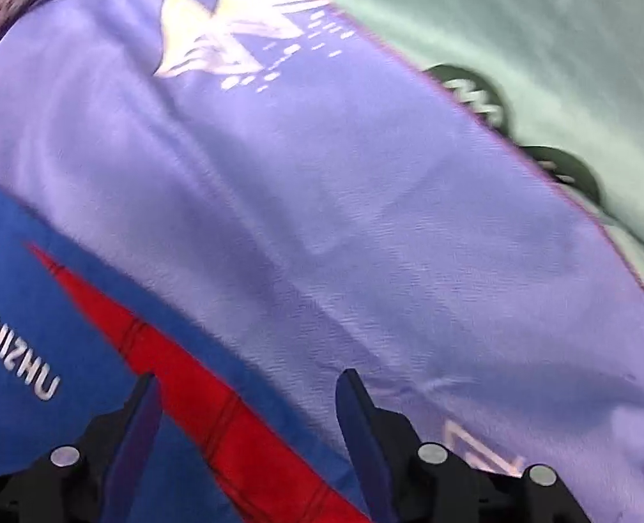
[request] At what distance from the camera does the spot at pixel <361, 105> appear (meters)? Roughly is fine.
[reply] 0.21 m
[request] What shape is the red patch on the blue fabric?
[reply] It is a long strip that tapers to a point at one end.
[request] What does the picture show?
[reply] A gripper's two black jaws are over several pieces of fabric, including a large purple one, a blue one with a red stripe, and a pale green one.
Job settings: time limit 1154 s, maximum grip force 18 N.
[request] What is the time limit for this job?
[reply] The time limit is 1154 s.
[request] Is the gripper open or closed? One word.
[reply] Open
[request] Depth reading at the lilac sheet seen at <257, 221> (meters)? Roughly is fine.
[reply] 0.17 m
